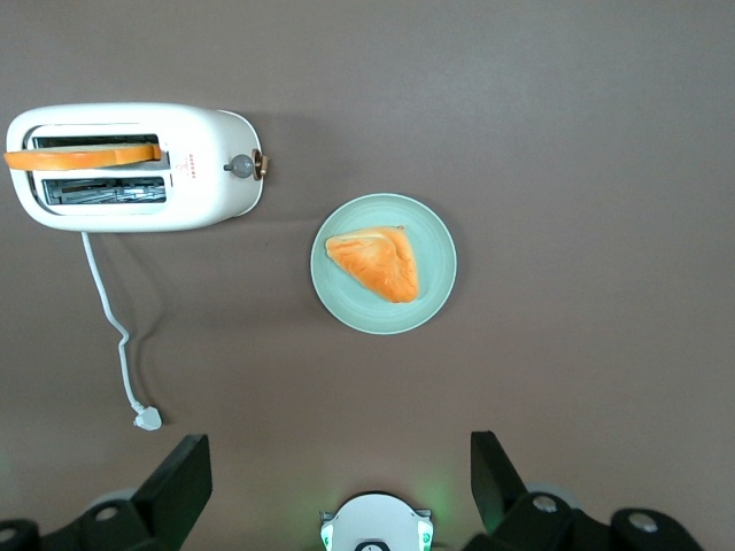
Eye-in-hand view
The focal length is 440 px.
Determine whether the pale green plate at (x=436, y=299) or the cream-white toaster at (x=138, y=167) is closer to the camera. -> It looks like the cream-white toaster is nearer.
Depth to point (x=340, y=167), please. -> Around 59.3 cm.
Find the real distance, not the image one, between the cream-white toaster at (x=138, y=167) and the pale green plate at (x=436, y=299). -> I'd say 40.0 cm.
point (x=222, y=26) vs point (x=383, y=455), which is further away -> It would be point (x=383, y=455).
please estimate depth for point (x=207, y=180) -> The depth is 44.7 cm.
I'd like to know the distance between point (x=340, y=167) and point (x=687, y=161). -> 45.8 cm or so.
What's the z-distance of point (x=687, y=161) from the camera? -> It's about 57.7 cm away.
